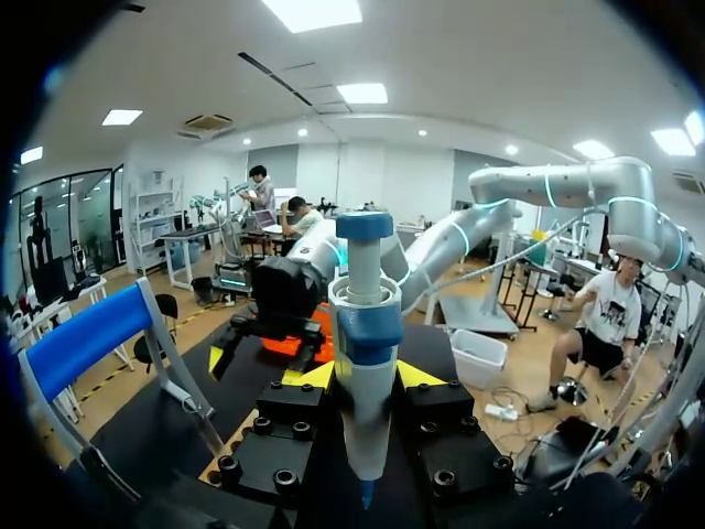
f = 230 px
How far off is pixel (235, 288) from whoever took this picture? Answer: Around 2.48m
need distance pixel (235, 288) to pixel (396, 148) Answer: Around 4.34m
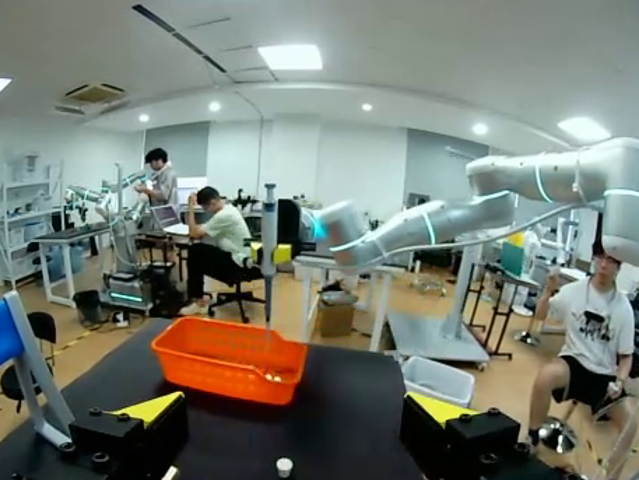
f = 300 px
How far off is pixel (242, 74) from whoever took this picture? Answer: Around 3.26m
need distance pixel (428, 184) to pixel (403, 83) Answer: Around 2.36m
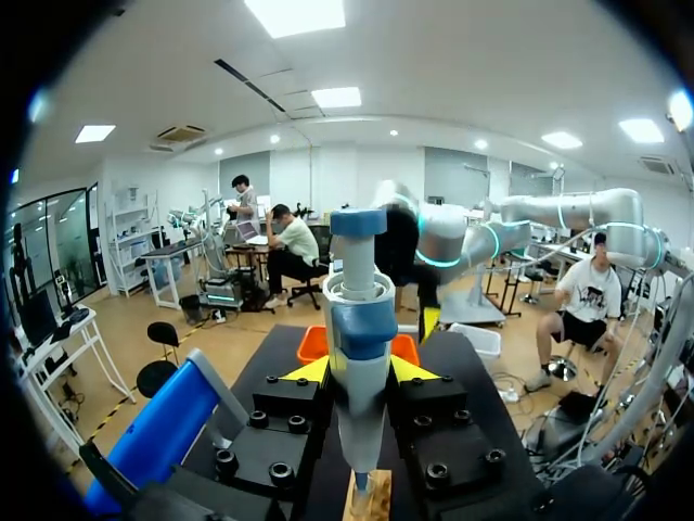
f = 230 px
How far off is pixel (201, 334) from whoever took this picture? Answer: Around 1.88m
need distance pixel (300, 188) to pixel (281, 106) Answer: Around 2.64m
